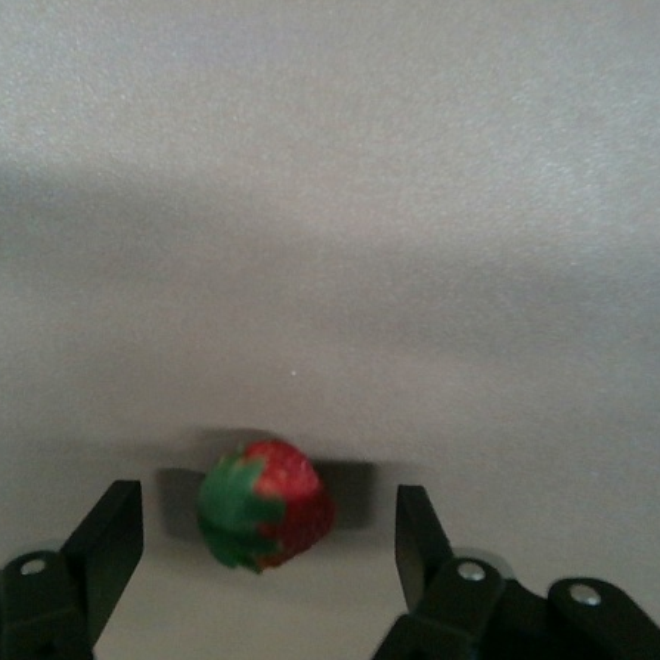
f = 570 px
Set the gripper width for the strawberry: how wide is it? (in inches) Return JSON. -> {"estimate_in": 1.3}
